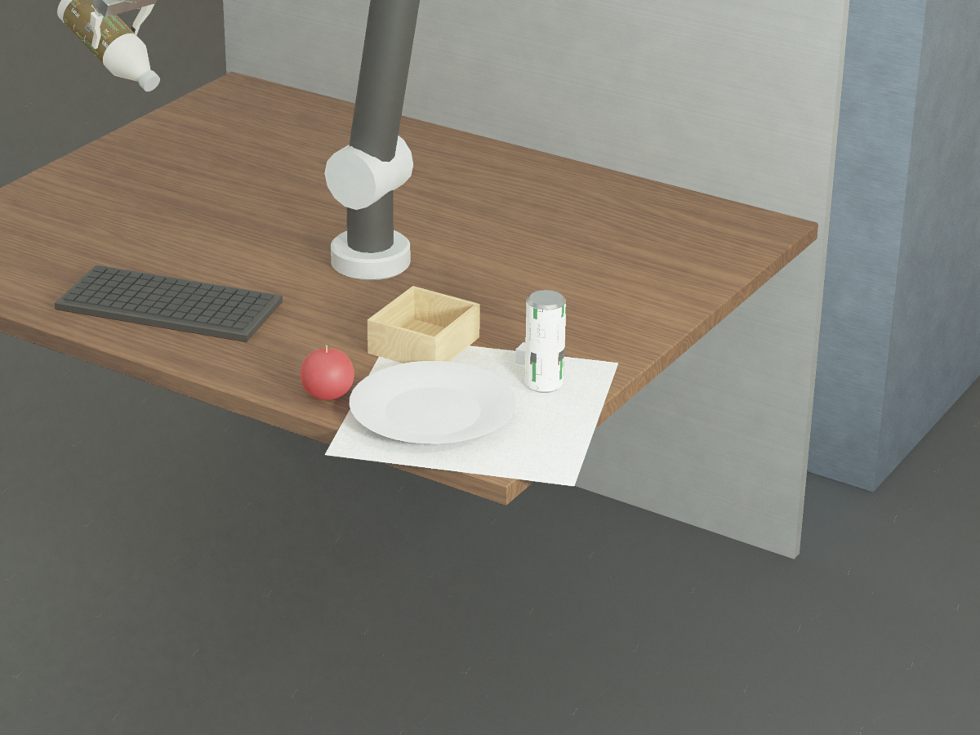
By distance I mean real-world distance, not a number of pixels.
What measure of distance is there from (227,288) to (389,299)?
0.778 feet

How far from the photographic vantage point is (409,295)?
3.27 meters

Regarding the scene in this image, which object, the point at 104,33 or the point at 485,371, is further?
the point at 104,33

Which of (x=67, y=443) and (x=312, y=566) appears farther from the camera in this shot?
(x=67, y=443)

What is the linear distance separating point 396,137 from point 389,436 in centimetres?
55.9

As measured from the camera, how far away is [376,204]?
11.081ft

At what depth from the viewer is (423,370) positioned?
3.14m

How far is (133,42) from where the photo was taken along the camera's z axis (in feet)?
11.54

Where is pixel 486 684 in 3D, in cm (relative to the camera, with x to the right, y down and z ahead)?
(-0.6, 49.5, 358.5)

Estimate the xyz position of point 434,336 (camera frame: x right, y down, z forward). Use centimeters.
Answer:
(-7.8, -4.5, 325.4)

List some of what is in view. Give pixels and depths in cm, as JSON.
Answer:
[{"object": "plate", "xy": [433, 402], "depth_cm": 308.7}, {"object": "can", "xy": [545, 340], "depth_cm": 307.7}]

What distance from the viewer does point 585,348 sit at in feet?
10.61

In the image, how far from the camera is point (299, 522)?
398.8 cm

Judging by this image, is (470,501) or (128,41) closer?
(128,41)

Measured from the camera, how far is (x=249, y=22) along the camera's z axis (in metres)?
4.07

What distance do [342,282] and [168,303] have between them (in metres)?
0.27

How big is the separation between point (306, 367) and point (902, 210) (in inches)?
48.22

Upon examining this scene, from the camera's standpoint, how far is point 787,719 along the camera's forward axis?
11.535 feet
